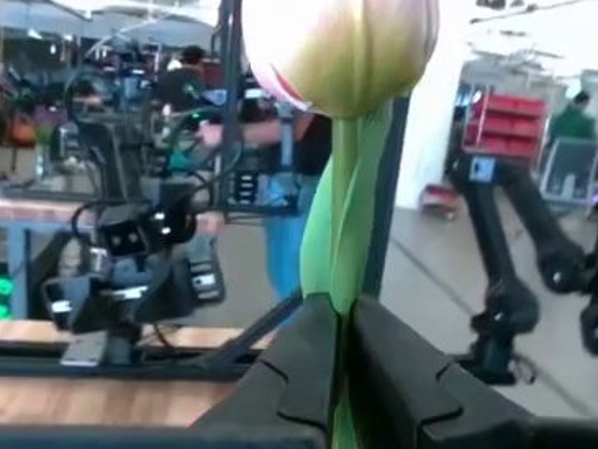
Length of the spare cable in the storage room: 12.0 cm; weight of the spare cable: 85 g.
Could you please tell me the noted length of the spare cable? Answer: The noted length of the spare cable is 12.0 cm.
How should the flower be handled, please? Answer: Gently, without crushing the stem.
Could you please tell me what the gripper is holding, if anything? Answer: The gripper is holding a tulip by its green stem and leaves.
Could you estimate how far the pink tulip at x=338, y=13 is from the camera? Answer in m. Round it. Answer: Close to 0.09 m.
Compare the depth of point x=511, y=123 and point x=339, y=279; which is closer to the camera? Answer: The closer one is point x=339, y=279.
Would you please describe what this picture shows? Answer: A dark gripper holds up a flower in a busy workshop with black robot arms, wooden work surfaces and people in the background.
